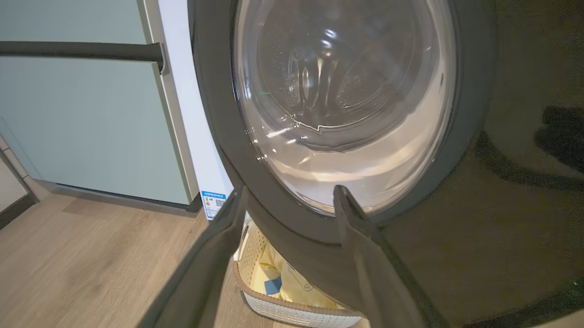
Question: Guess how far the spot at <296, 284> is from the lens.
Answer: roughly 44.2 cm

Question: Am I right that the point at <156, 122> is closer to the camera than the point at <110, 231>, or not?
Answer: yes

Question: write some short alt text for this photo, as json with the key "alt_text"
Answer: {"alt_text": "two dark gripper fingers in front of a round glass appliance door, with a basket holding yellow fabric on a wood-look floor"}

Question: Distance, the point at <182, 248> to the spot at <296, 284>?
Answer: roughly 36.3 cm

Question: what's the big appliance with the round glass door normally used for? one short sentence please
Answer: it's normally used for washing or drying laundry.

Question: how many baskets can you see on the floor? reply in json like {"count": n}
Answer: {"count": 1}

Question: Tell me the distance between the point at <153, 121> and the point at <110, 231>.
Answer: roughly 42.6 cm

